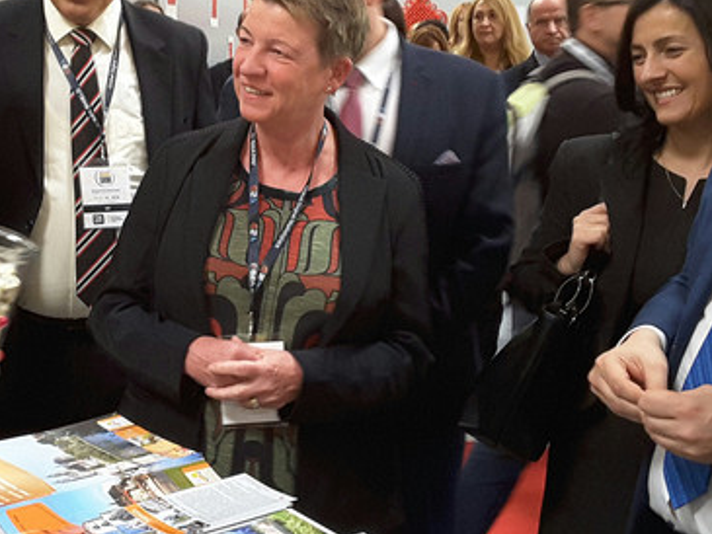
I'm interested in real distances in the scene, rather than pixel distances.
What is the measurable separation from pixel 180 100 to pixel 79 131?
0.97 ft

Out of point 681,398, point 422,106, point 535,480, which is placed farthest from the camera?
point 535,480

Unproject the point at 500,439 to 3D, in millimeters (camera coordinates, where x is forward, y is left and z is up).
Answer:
(2331, -298, -362)

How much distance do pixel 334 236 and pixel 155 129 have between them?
30.6 inches

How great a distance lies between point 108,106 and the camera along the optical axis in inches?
108

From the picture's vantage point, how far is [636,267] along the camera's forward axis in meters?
2.32

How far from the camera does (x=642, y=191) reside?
2.39 m

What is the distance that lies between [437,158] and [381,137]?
0.49 feet

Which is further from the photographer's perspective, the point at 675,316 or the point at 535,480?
the point at 535,480

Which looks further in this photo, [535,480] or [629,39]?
[535,480]

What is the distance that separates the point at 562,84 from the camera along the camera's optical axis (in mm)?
3408

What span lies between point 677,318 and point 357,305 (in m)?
0.60

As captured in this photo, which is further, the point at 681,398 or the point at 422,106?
the point at 422,106

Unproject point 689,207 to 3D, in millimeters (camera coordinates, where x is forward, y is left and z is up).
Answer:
(2330, -670, 119)

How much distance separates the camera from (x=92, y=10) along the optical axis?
8.99ft

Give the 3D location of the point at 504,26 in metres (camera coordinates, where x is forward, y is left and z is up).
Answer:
(5.56, -0.72, 1.18)

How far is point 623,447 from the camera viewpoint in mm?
2283

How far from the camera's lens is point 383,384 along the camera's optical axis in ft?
7.09

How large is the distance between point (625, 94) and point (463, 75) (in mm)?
445

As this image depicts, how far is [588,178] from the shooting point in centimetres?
252

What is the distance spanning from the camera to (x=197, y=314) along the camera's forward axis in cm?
216

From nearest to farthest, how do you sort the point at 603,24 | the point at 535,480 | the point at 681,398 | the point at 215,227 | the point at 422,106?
1. the point at 681,398
2. the point at 215,227
3. the point at 422,106
4. the point at 603,24
5. the point at 535,480

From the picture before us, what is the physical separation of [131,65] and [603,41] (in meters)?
1.62
